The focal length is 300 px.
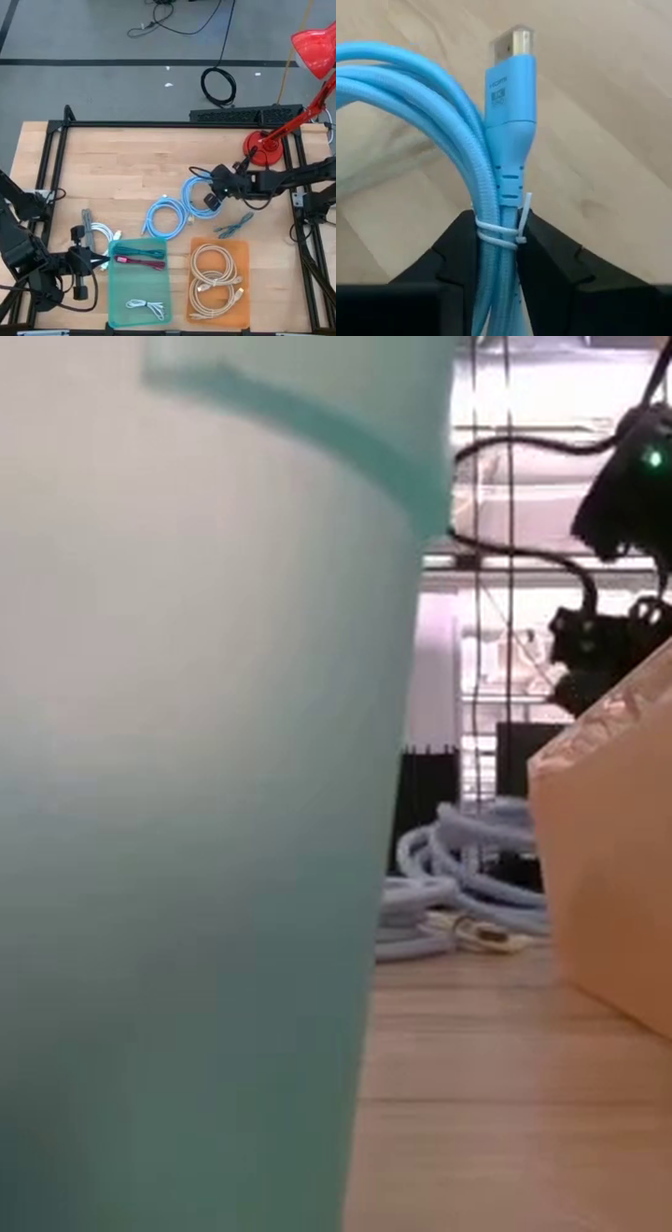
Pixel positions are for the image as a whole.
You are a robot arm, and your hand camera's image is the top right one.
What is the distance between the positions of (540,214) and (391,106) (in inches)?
3.89

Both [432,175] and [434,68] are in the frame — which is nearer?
[434,68]

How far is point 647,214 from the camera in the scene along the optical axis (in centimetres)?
17.3

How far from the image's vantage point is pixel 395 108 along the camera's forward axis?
9.7 centimetres

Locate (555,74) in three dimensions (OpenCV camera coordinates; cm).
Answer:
(3.2, -6.0, 19.9)

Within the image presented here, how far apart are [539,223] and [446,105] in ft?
0.154

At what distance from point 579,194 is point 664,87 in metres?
0.096

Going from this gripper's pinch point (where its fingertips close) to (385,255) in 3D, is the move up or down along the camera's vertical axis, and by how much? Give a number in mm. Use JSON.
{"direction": "down", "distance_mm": 25}

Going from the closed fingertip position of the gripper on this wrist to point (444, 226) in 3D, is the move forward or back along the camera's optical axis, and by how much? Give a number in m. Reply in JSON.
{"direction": "forward", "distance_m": 0.045}

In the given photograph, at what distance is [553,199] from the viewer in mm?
168

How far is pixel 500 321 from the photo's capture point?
92mm

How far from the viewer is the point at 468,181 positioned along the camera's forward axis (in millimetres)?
97

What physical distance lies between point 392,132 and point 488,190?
0.334 feet

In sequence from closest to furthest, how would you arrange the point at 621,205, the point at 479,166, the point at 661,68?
1. the point at 479,166
2. the point at 621,205
3. the point at 661,68

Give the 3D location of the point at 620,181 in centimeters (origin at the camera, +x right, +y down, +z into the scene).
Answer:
(6.4, 0.8, 17.7)

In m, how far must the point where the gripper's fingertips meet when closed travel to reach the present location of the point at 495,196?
0.020

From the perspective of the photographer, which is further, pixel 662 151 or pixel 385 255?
pixel 662 151

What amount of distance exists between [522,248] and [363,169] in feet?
0.362

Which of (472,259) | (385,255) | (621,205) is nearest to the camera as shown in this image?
(472,259)

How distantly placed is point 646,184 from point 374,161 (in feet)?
0.502

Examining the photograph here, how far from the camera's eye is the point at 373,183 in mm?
156

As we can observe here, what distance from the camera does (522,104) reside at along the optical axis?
0.311ft

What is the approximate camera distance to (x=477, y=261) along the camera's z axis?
9.0cm

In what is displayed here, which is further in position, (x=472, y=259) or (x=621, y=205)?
(x=621, y=205)

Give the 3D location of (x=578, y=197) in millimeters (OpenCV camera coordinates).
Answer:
(40, 16, 171)

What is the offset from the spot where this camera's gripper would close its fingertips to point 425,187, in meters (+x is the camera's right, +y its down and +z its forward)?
(-0.039, -0.008, 0.050)

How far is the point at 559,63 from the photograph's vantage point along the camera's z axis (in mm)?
202
